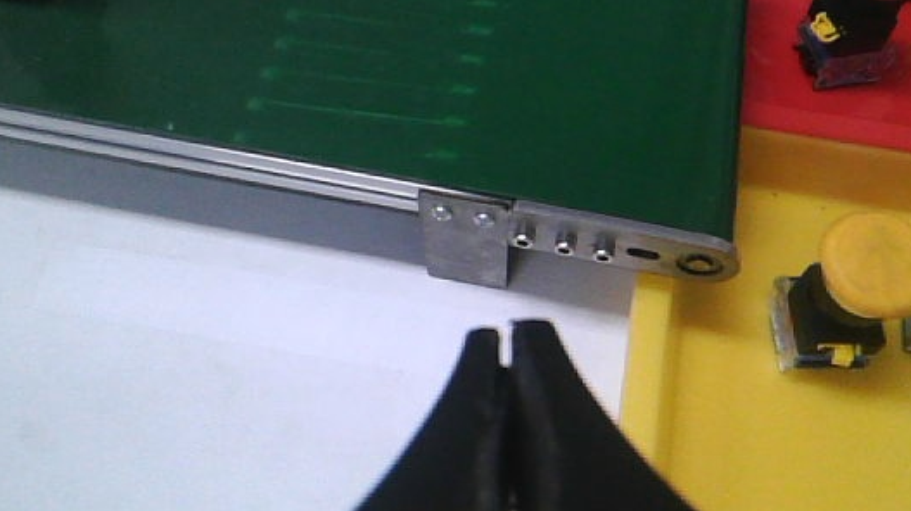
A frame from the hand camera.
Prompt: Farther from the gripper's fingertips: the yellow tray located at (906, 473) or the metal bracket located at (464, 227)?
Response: the yellow tray

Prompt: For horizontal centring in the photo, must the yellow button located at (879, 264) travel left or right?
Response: left

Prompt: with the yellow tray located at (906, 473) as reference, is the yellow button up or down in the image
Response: up

